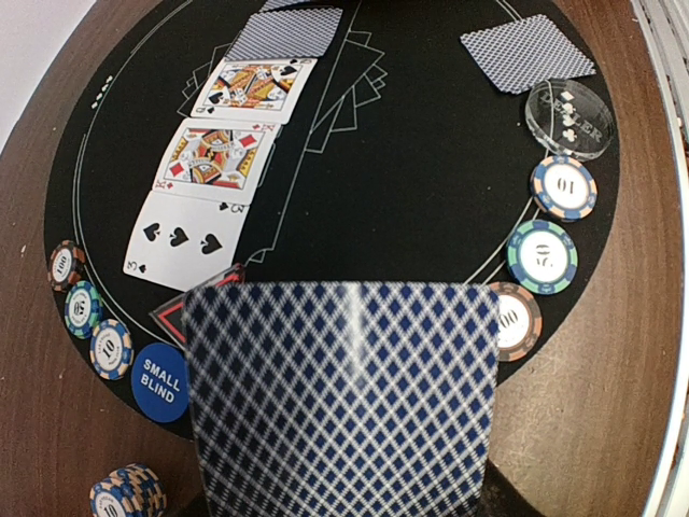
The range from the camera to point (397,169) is 20 centimetres.
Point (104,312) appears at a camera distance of 21 centimetres.
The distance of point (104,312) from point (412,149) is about 23 centimetres.
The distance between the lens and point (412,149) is 20 centimetres.
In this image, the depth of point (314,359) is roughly 6 centimetres.
